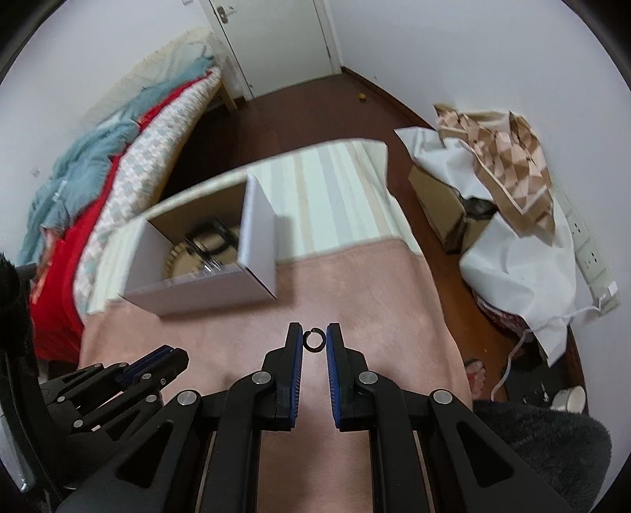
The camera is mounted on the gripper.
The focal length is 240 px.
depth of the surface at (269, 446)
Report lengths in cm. Close to 17.5 centimetres.
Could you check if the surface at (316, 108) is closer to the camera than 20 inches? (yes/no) no
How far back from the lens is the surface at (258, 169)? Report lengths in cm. Somewhere near 37.1 centimetres.
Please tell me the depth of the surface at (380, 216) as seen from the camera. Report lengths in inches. Around 10.5 inches.
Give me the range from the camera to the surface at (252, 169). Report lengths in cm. It's 37.6 centimetres away.
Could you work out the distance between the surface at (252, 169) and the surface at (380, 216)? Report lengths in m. Estimated: 0.236 metres.
